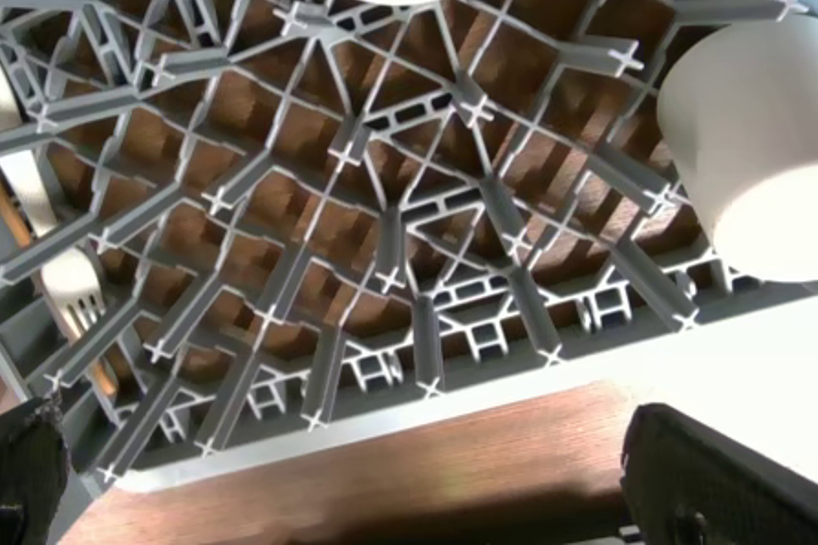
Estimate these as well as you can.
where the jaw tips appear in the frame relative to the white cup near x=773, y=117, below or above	below
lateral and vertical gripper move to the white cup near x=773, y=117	5.8 inches to the right, 0.7 inches up
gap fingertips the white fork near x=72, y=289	10.8 inches
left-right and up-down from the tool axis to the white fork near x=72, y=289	6.0 inches to the left, 4.0 inches down
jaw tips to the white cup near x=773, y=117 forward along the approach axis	5.1 inches
